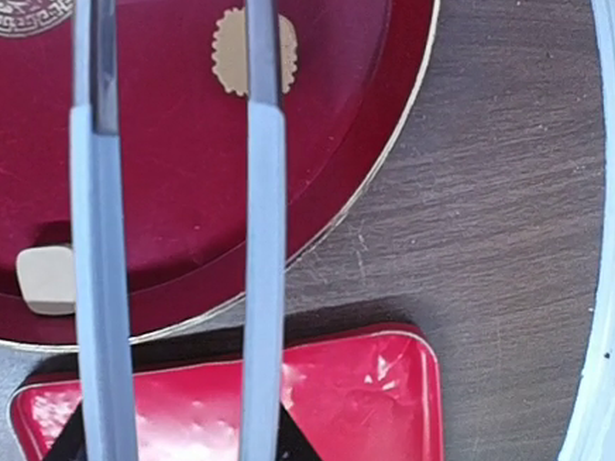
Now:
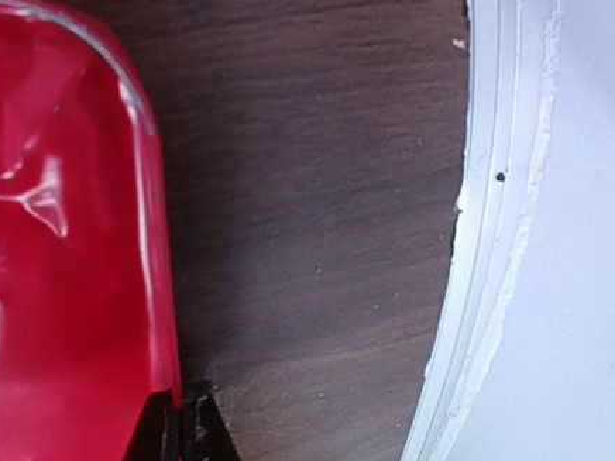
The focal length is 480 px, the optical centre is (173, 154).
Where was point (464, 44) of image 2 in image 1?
[592, 308]
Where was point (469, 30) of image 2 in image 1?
[595, 303]
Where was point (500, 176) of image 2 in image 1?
[606, 355]
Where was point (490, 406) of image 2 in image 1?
out of view
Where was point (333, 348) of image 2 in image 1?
[521, 438]
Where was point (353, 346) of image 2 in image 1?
[529, 437]
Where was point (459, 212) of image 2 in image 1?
[581, 377]
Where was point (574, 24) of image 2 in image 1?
out of view
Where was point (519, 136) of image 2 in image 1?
out of view
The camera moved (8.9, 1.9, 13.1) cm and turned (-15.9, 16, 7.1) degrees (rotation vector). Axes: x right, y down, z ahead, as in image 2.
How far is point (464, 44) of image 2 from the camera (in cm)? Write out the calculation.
Same point in image 1: (592, 308)
Lens distortion: too large to triangulate
Depth ≈ 7.8 cm
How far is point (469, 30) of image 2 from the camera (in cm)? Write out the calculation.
Same point in image 1: (595, 303)
Lens distortion: too large to triangulate
Depth ≈ 7.7 cm
